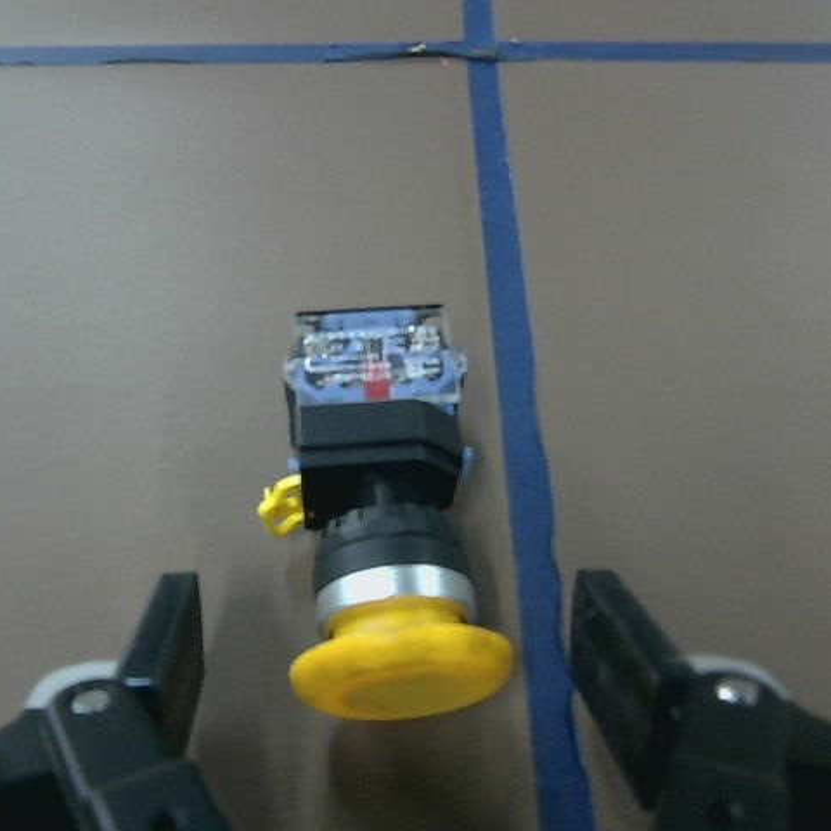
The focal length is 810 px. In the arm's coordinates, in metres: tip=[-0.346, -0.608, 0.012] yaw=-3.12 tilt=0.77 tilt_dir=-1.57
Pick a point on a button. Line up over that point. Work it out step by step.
Button: at (381, 454)
Spot straight below the gripper: (387, 609)
Error right in the picture ≈ -0.002 m
Error up in the picture ≈ 0.022 m
Picture right, in the arm's axes = (cos(yaw), sin(yaw)) = (cos(-3.12), sin(-3.12)) = (-1.000, -0.022)
Picture up, in the arm's axes = (-sin(yaw), cos(yaw)) = (0.022, -1.000)
Move = error right × picture right + error up × picture up = -0.002 × (-1.000, -0.022) + 0.022 × (0.022, -1.000) = (0.002, -0.022) m
Target = tip + move = (-0.346, -0.608) + (0.002, -0.022) = (-0.344, -0.630) m
Distance to move = √(0.002² + (-0.022)²) = 0.022 m
Already lined up (within 0.02 m)? 0.022 ≥ 0.02, so no
